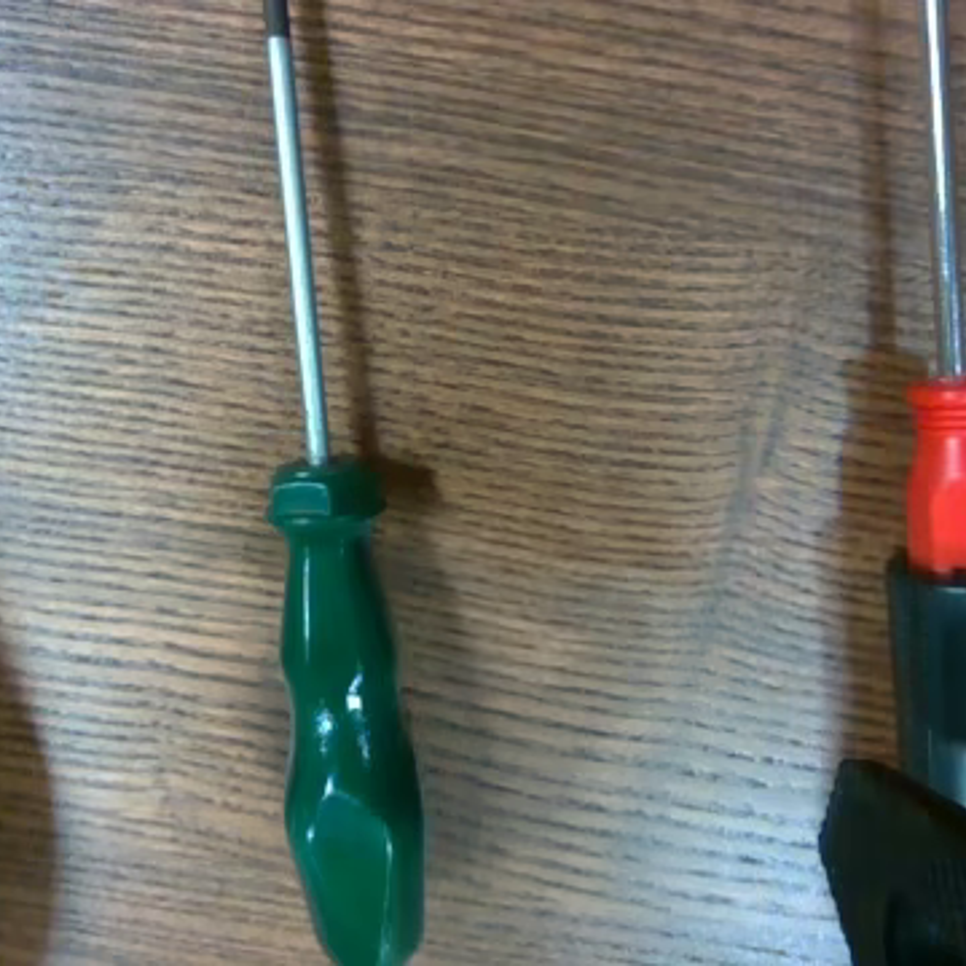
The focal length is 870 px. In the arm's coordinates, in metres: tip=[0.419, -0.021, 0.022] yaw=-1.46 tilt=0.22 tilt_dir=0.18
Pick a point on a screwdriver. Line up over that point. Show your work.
Screwdriver: pixel (355, 809)
Where the gripper would land: (407, 713)
Offset right in the picture: about -0.006 m
Offset up in the picture: about -0.012 m
Picture right, in the arm's axes = (cos(yaw), sin(yaw)) = (cos(-1.46), sin(-1.46)) = (0.111, -0.994)
Picture up, in the arm's axes = (-sin(yaw), cos(yaw)) = (0.994, 0.111)
Move = offset right * picture right + offset up * picture up = -0.006 * (0.111, -0.994) + (-0.012) * (0.994, 0.111) = (-0.013, 0.005) m
Goal = tip + move = (0.419, -0.021) + (-0.013, 0.005) = (0.406, -0.016) m
Distance to move = sqrt((-0.013)^2 + 0.005^2) = 0.014 m
Lined up to begin with (within 0.02 m)? 0.014 < 0.02, so yes
